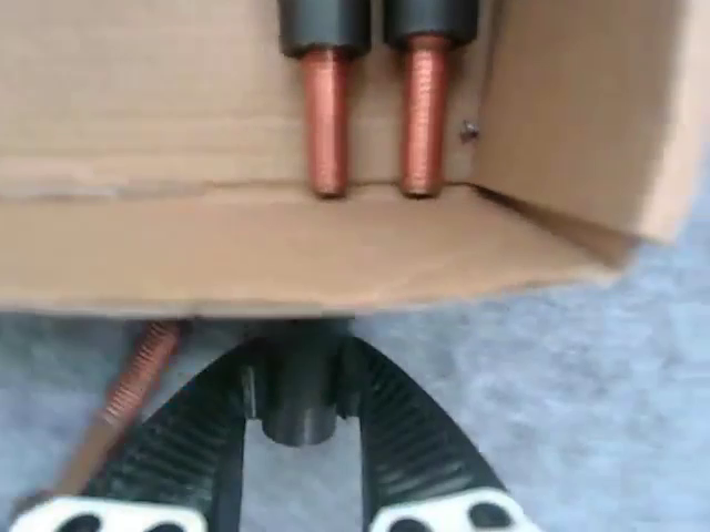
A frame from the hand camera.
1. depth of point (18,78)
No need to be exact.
About 11 cm from the camera.
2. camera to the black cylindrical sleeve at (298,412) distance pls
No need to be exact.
It's about 11 cm away.
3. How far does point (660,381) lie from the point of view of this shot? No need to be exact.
12 cm, roughly.
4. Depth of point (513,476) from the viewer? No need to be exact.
Roughly 13 cm from the viewpoint.
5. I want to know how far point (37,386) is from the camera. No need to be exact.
About 13 cm from the camera.
